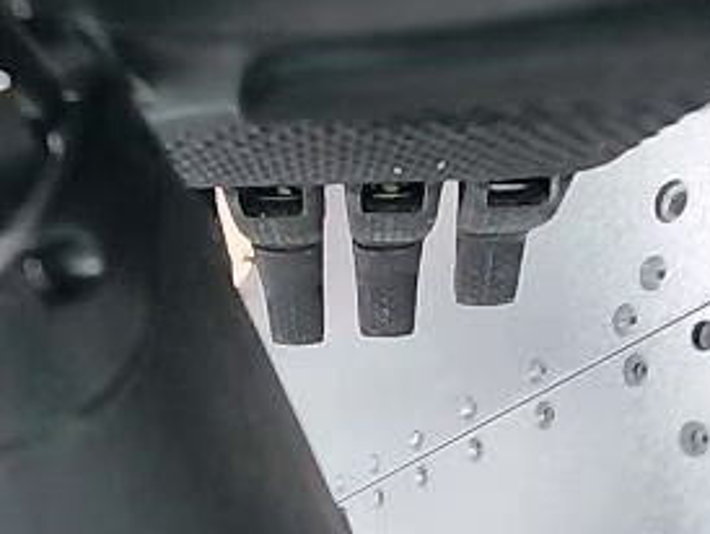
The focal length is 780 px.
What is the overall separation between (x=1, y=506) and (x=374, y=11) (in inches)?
1.65

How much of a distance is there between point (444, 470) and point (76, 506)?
347mm

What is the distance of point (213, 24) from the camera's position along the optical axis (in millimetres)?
56

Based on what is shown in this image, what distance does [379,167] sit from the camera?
8.7 centimetres

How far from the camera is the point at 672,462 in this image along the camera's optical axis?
0.863ft

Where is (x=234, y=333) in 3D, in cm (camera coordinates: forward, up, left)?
(6.4, -0.5, 1.0)

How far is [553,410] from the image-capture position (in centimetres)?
32.3

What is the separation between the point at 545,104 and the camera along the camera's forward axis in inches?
2.66

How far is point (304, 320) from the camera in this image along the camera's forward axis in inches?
6.55

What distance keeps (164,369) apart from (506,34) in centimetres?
3.3

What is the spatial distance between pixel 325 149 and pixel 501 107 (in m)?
0.020

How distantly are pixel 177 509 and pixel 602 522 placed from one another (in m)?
0.263

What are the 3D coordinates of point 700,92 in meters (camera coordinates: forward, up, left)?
(0.066, 0.013, -0.026)

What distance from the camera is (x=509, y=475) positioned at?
33.9 centimetres

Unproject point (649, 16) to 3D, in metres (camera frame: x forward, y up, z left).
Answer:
(0.057, 0.016, -0.019)

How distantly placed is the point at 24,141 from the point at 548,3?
3.5cm

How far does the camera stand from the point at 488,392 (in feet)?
1.178

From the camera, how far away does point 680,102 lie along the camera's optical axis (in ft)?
0.225
